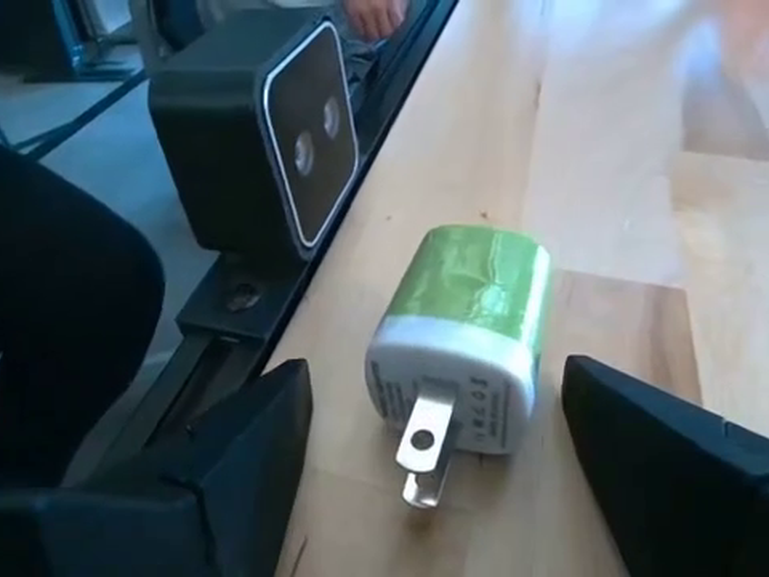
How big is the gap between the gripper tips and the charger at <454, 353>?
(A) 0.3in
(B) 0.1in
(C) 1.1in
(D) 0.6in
C
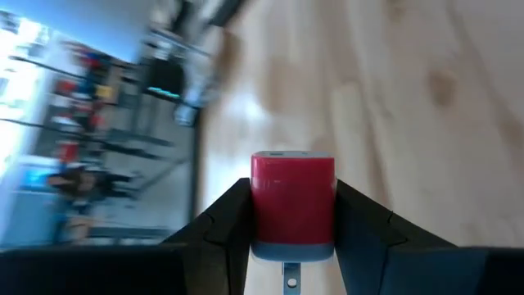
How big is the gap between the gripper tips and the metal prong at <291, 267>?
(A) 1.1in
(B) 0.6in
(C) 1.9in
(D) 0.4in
A
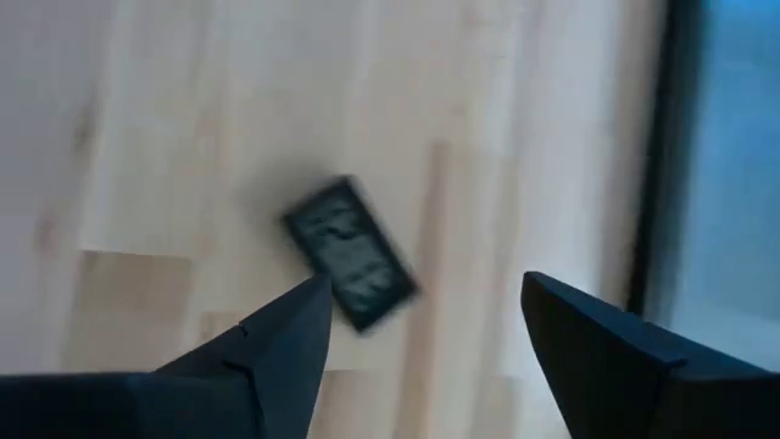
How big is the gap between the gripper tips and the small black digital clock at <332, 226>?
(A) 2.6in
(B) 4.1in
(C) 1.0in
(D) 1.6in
A
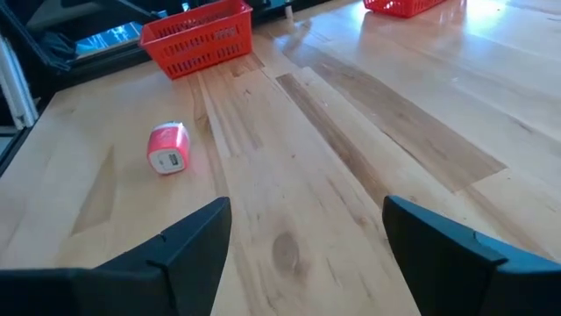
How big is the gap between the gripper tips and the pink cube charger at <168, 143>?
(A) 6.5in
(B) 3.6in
A
